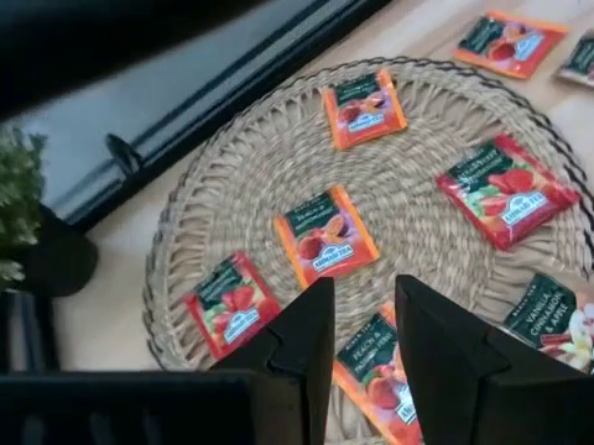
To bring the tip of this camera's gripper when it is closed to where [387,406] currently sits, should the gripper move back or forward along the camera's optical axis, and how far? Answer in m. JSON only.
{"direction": "forward", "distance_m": 0.138}

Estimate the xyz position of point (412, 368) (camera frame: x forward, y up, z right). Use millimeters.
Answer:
(86, -32, 25)

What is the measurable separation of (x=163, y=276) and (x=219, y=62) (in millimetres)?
263

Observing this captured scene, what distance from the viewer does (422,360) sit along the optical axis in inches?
3.11

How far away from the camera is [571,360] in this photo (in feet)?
0.712

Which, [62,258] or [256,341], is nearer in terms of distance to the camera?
[256,341]

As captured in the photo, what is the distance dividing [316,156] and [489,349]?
0.315 m

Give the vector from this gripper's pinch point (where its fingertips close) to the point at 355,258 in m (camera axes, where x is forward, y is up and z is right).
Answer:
(0.191, -0.007, 0.025)

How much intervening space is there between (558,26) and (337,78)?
20.3cm

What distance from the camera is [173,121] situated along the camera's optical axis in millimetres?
464

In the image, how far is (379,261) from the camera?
297 mm

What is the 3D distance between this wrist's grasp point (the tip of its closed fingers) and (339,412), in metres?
0.185

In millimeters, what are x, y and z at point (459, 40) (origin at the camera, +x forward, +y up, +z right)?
(372, 175, 156)

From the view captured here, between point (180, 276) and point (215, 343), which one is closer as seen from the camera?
point (215, 343)

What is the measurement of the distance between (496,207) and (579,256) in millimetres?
61

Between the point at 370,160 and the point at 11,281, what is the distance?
0.288 metres

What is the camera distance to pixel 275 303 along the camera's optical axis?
31.4 cm

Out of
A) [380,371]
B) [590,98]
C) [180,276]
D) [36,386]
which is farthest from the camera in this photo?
[180,276]

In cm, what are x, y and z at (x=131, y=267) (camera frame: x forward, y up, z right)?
(40.3, -4.4, -16.0)

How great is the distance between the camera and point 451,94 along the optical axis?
0.343m

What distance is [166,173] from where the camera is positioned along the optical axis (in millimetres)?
447

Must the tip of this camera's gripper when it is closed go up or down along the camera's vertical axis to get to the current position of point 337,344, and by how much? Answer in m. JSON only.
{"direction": "down", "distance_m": 0.066}

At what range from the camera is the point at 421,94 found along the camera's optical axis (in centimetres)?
35.6

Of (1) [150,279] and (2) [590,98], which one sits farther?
(1) [150,279]

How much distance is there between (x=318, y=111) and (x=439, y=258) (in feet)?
0.630

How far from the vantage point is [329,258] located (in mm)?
306

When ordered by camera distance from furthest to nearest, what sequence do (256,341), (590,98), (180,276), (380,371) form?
(180,276) > (590,98) > (380,371) > (256,341)
